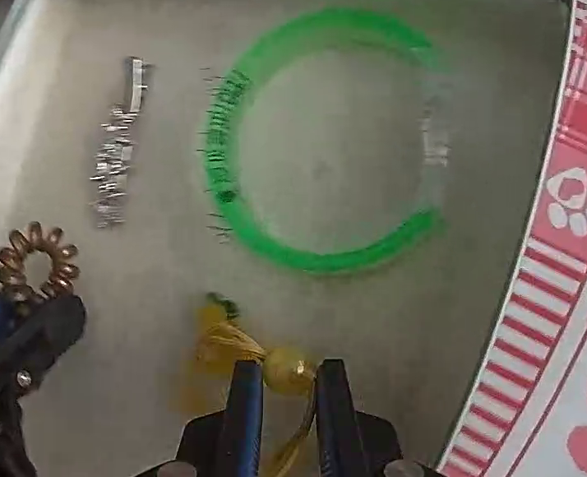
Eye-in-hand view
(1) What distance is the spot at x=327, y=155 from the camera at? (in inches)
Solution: About 5.7 in from the camera.
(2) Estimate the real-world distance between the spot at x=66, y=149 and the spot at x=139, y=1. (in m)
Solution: It's about 0.068 m.
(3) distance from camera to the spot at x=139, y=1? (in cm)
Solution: Close to 17.9 cm.
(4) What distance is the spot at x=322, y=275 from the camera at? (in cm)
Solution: Approximately 14.1 cm.
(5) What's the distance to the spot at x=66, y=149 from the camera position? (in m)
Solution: 0.194 m.
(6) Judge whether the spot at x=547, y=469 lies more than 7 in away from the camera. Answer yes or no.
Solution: No.
